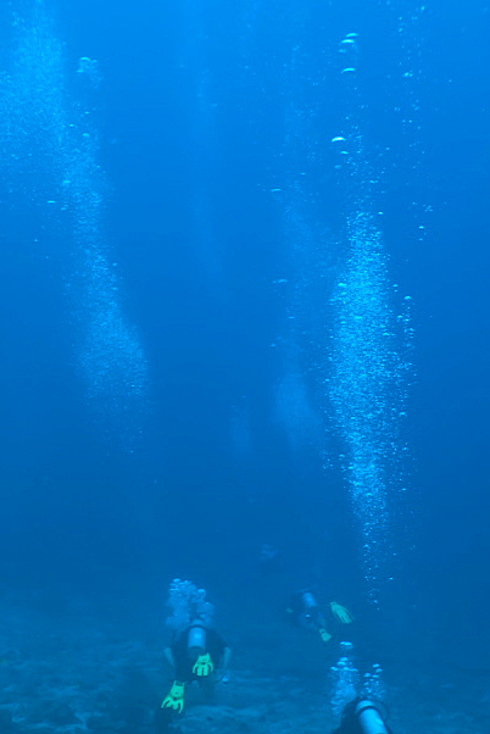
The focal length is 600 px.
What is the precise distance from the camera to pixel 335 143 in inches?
1068

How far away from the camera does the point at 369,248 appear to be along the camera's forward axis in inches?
1541

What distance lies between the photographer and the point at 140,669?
11.2m

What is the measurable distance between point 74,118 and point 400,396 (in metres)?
46.8

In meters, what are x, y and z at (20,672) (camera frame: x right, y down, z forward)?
(-3.98, 5.42, 10.32)

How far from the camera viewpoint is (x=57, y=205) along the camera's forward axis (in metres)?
31.2

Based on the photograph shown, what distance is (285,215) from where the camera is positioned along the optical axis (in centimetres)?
3237

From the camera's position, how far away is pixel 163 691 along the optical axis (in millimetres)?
9652

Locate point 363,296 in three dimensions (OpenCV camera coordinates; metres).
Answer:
(8.85, -5.13, 44.23)

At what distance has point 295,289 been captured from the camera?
3818 centimetres

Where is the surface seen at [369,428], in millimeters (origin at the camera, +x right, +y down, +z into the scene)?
(14153, 6956, 66241)

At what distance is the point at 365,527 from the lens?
5342 cm

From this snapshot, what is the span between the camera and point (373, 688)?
11.6 m
